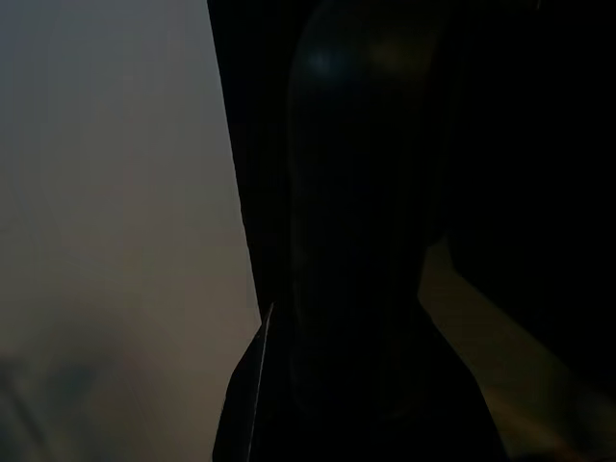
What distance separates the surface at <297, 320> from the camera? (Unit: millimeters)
67 millimeters
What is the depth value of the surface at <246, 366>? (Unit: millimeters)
77 millimeters
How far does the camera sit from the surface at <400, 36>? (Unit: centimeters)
5.2 centimeters
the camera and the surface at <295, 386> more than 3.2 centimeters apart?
yes
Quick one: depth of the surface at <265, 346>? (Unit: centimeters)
7.3 centimeters
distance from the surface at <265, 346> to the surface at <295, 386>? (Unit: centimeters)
1.0 centimeters
